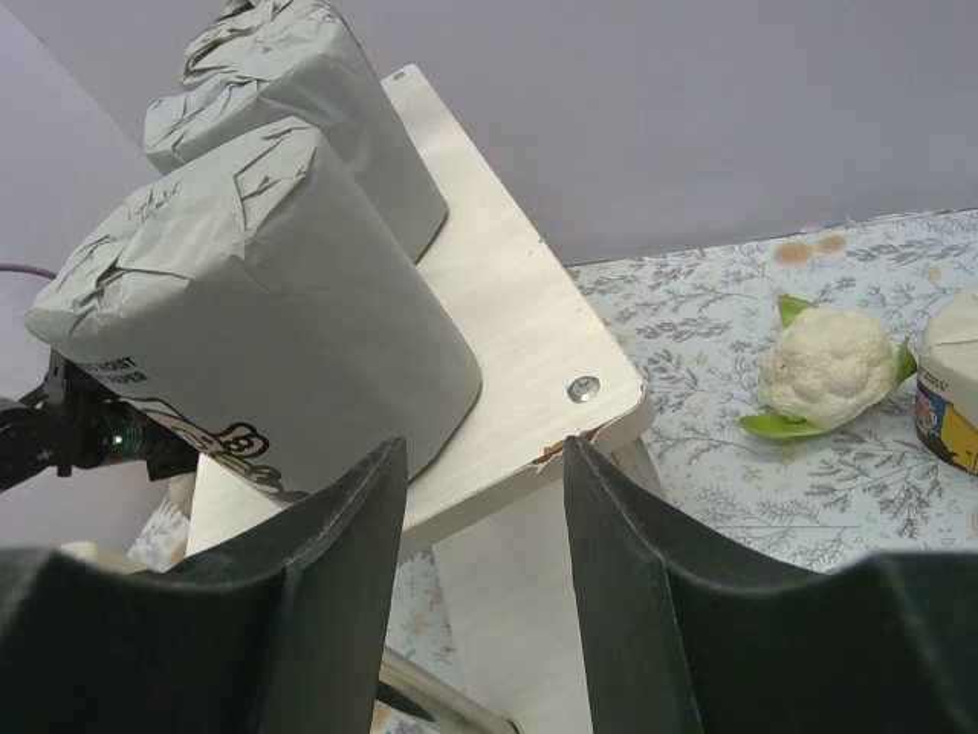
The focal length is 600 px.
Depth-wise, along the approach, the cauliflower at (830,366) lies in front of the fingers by 0.236m.
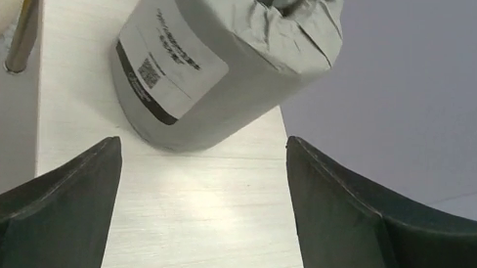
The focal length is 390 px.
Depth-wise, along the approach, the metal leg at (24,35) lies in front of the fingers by 0.264m.
